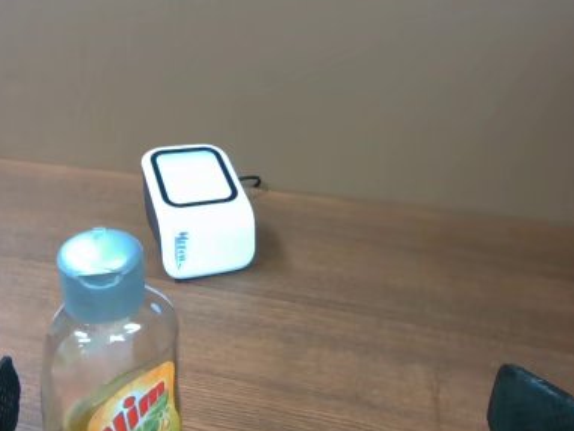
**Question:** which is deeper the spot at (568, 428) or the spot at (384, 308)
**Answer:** The spot at (384, 308).

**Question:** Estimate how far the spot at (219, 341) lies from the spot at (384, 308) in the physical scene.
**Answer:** Around 15.1 centimeters.

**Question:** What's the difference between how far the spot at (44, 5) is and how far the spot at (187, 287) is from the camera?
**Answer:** Around 13.0 centimeters.

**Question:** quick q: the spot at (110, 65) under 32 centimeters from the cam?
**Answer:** No.

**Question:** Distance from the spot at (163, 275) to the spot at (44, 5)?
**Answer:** Around 37.8 centimeters.

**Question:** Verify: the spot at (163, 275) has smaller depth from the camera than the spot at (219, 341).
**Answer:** No.

